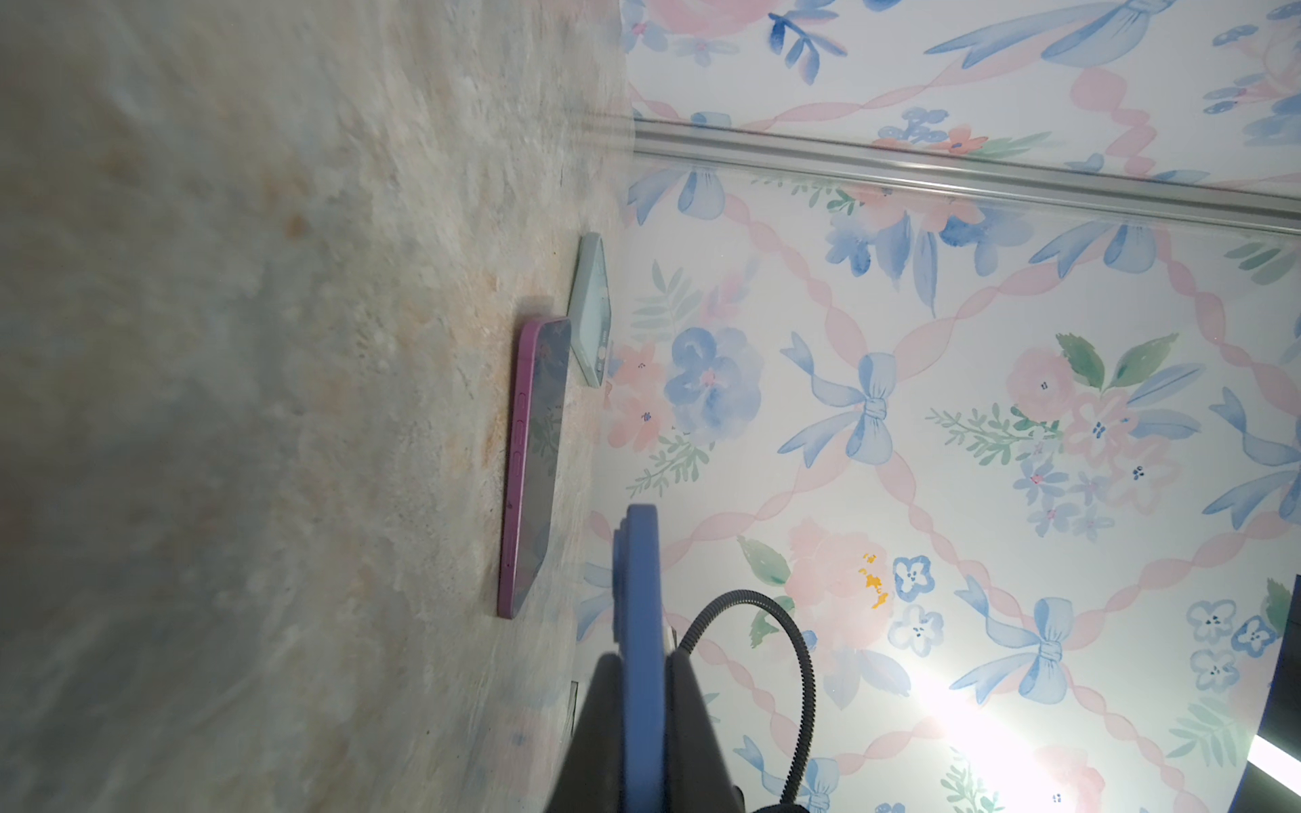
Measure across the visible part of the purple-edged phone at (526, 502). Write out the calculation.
Real size ~ 14.4 cm
Edges: (515, 614), (546, 319)
Apparent size = sqrt((546 - 515)**2 + (614 - 319)**2) = 297 px
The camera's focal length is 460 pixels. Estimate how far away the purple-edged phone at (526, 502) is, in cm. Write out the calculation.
Distance from the camera = focal length * real size / apparent size = 460 * 14.4 / 297 = 22.3 cm
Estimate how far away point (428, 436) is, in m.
0.139
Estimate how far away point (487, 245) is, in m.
0.164
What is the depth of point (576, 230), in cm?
29.9
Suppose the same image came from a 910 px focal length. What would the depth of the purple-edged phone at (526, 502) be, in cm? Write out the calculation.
Distance from the camera = focal length * real size / apparent size = 910 * 14.4 / 297 = 44.1 cm
